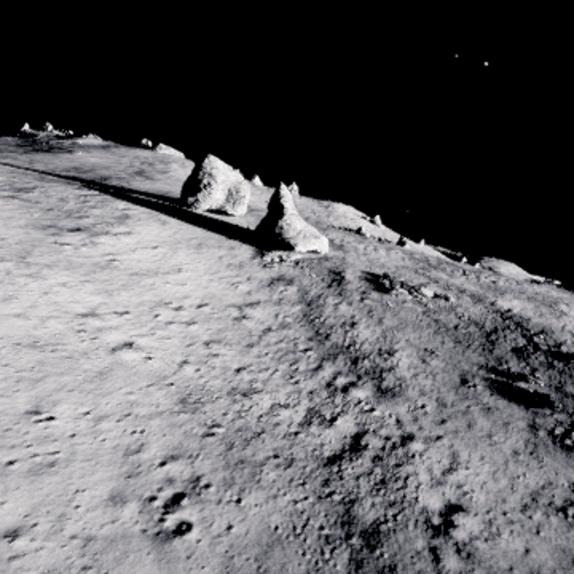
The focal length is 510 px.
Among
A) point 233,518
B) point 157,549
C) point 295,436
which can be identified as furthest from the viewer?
point 295,436

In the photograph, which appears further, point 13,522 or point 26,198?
point 26,198

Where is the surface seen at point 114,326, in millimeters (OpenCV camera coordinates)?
(-8778, 1929, 25452)

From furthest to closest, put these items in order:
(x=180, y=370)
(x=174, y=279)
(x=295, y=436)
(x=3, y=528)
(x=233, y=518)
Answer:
(x=174, y=279), (x=180, y=370), (x=295, y=436), (x=233, y=518), (x=3, y=528)

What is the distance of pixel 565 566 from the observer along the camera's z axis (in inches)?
708

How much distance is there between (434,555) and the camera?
1691cm

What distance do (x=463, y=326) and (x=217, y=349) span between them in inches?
827

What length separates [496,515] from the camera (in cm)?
2007

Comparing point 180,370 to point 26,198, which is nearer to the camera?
point 180,370

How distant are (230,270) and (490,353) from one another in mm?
19185

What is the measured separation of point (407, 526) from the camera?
1806 centimetres

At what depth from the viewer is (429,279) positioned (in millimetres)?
50561

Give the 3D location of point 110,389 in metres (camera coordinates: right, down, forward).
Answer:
(-7.04, 4.03, 20.25)

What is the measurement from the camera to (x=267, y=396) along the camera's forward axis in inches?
967

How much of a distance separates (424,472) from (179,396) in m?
10.4

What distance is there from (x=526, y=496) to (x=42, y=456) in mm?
18292

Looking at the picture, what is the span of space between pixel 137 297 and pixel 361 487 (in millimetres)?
16632

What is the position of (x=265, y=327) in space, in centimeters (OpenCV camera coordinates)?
(-144, 244, 3210)

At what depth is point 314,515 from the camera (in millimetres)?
17152

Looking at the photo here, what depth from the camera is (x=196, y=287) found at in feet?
113

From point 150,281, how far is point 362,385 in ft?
47.9

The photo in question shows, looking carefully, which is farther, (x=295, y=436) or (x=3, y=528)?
(x=295, y=436)

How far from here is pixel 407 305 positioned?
1637 inches
